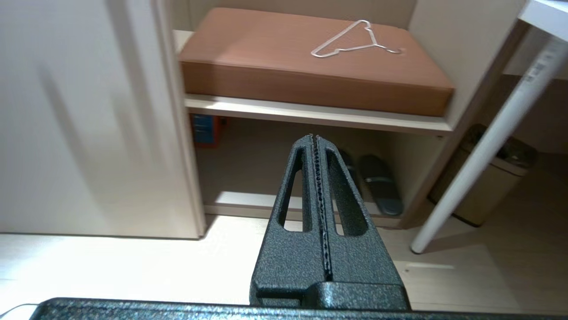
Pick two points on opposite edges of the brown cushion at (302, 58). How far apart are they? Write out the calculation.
True span: about 65.1 cm
Edges: (183, 48), (443, 72)
Apparent span = sqrt((443 - 183)^2 + (72 - 48)^2) = 261 px
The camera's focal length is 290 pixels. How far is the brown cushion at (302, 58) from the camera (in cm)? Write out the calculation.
Depth = focal length * true span / apparent span = 290 * 65.1 / 261 = 72.3 cm
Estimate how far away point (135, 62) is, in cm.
51.1
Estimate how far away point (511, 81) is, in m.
0.63
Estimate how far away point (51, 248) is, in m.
0.81
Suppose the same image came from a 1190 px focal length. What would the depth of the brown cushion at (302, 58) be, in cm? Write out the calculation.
Depth = focal length * true span / apparent span = 1190 * 65.1 / 261 = 296.8 cm
